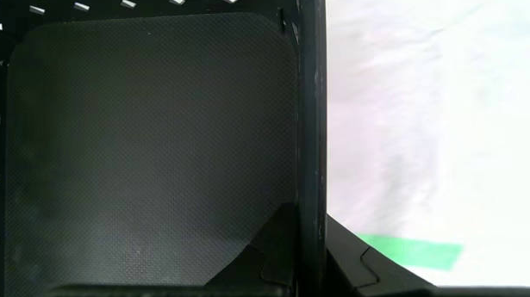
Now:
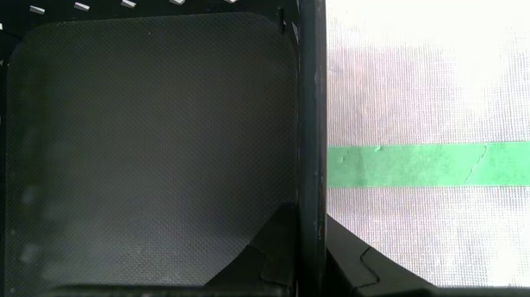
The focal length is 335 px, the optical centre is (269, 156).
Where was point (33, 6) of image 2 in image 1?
moved
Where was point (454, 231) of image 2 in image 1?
hidden
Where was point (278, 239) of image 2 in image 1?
on the gripper
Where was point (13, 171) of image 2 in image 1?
moved
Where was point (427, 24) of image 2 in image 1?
[341, 155]
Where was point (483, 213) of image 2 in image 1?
hidden
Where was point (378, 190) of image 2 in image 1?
hidden
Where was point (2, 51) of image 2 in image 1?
moved
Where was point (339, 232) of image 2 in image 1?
on the gripper
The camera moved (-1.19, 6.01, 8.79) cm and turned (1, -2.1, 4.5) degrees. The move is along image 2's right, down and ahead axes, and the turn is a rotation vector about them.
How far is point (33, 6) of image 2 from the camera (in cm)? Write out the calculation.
Same point in image 1: it moved, so can't triangulate
Estimated depth: about 16.1 cm
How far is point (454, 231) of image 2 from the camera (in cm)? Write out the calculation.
Same point in image 1: hidden, so can't triangulate
Estimated depth: about 14.4 cm
